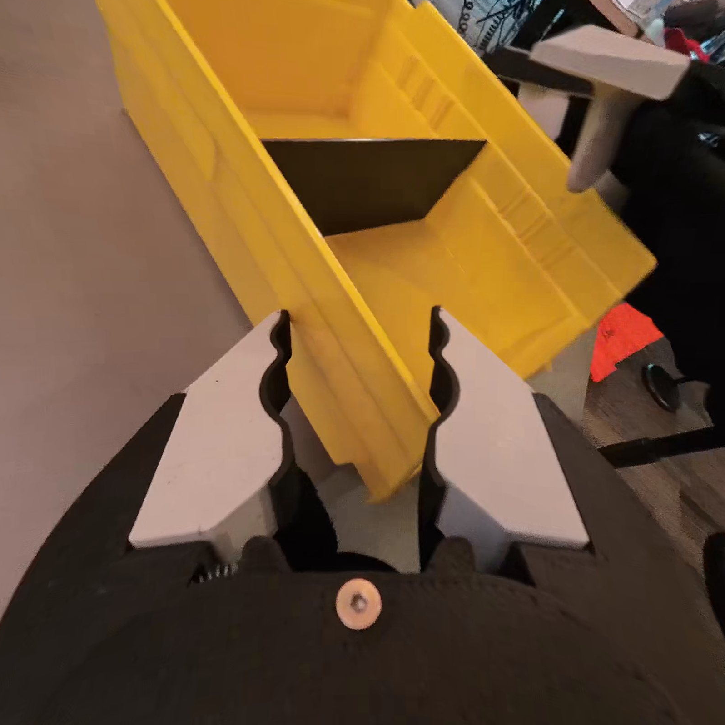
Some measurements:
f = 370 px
<question>The spot at (621, 370) or the spot at (656, 151), which one's closer? Answer in a sentence.</question>
<answer>The spot at (656, 151) sits closer.</answer>
<question>The spot at (422, 291) or the spot at (48, 201), which one's closer? Answer in a sentence.</question>
<answer>The spot at (48, 201) sits closer.</answer>
<question>The spot at (78, 662) or the spot at (511, 151), which one's closer? Answer in a sentence.</question>
<answer>The spot at (78, 662) sits closer.</answer>
<question>So how far away from us is the spot at (504, 143) in this picture? Answer in cm. Tell me briefly.</question>
<answer>Close to 24.9 centimetres.</answer>
